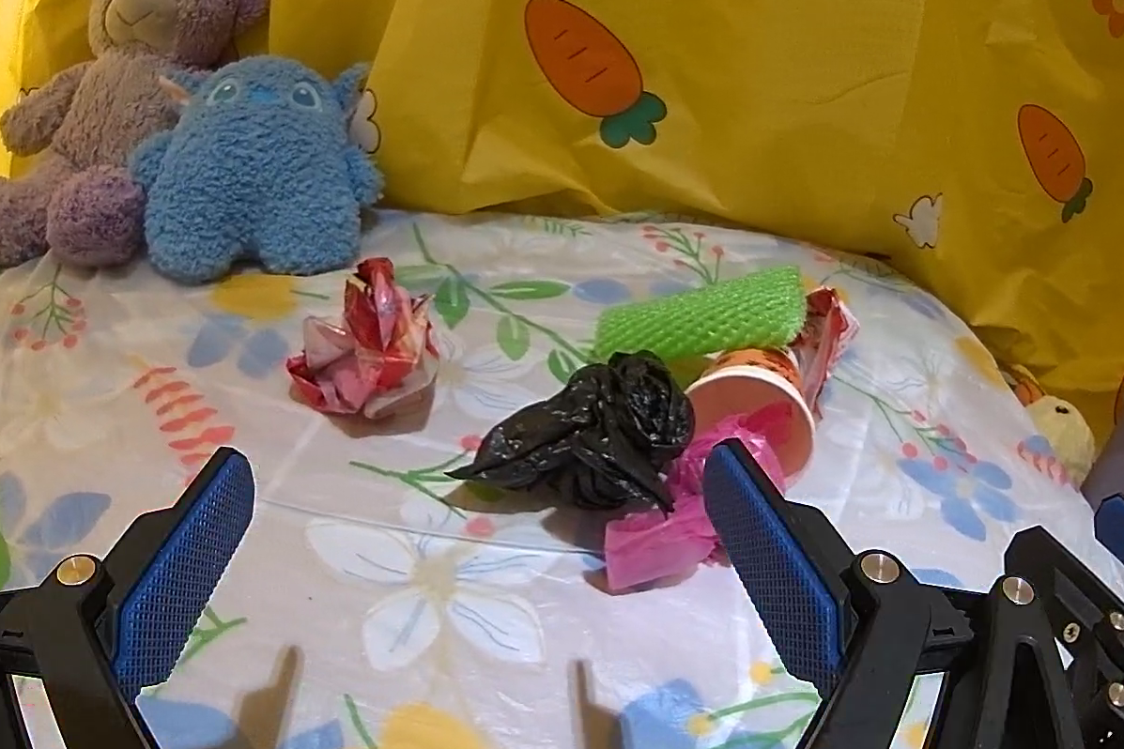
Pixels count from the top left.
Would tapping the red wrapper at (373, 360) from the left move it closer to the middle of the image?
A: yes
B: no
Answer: A
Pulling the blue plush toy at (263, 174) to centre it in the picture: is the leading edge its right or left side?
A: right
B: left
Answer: A
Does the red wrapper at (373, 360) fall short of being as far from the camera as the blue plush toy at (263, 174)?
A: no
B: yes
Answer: B
